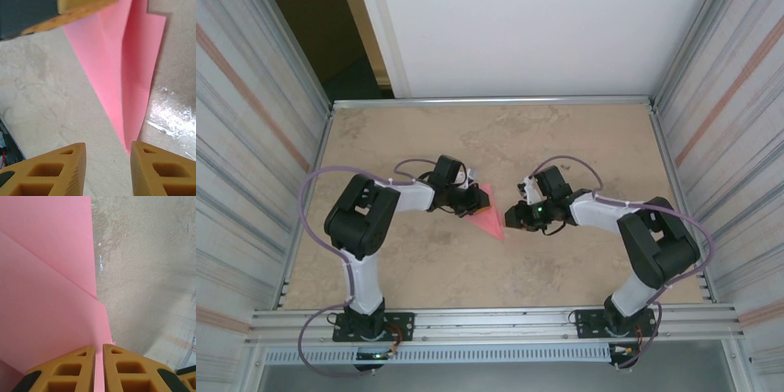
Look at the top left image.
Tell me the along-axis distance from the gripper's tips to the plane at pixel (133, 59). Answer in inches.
2
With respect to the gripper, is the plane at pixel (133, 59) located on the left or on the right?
right
